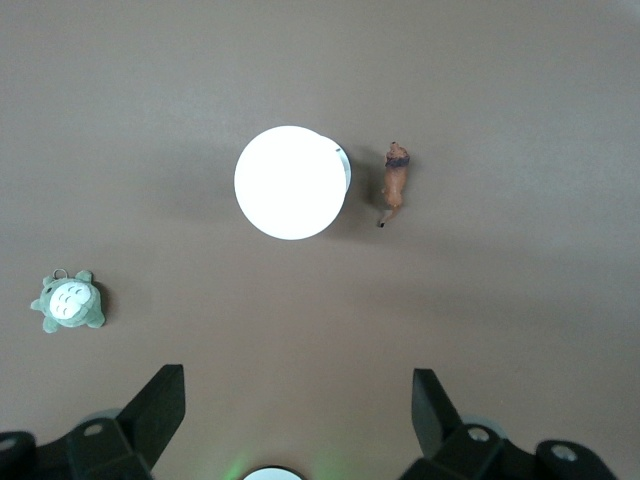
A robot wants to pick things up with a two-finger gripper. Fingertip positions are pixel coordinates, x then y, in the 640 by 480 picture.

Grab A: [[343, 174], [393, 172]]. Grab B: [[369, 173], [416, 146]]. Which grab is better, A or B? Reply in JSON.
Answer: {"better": "B", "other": "finger_hits_object"}

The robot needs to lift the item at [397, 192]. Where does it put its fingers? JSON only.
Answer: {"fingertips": [[378, 174], [412, 174]]}

